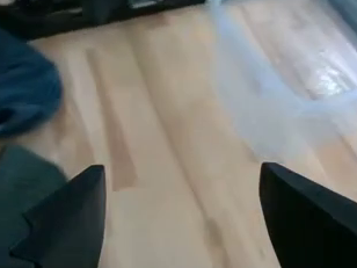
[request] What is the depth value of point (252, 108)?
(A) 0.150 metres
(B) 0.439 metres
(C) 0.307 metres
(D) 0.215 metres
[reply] (B) 0.439 metres
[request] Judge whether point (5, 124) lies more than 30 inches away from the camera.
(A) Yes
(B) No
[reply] (B) No
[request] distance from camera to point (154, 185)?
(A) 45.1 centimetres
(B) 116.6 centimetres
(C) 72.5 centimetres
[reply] (A) 45.1 centimetres
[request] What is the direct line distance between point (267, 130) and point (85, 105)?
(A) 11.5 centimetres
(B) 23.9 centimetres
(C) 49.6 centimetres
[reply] (B) 23.9 centimetres
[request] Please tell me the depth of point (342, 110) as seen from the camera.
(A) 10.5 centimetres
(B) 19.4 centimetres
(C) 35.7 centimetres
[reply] (C) 35.7 centimetres
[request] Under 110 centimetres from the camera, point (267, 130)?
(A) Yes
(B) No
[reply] (A) Yes
